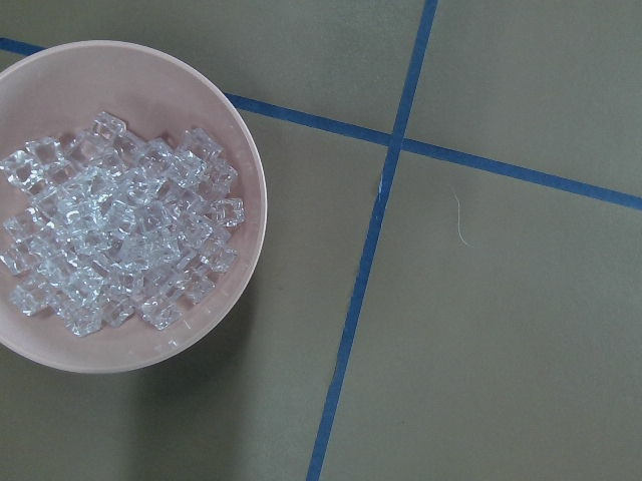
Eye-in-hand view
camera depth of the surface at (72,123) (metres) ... 0.336
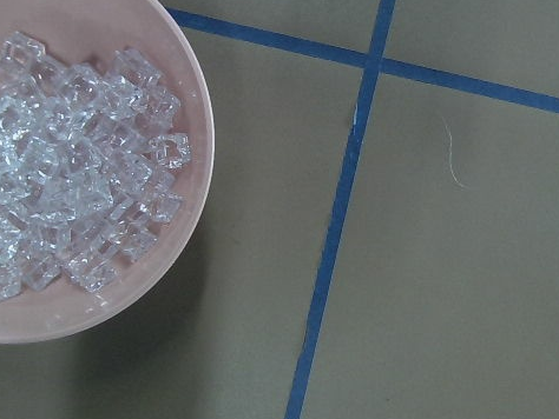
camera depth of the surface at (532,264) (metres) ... 0.368
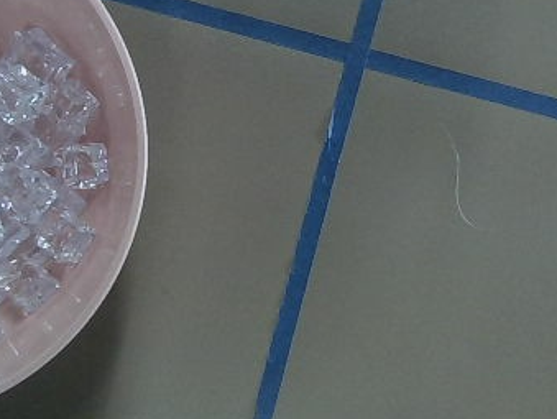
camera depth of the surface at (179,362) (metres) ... 0.375
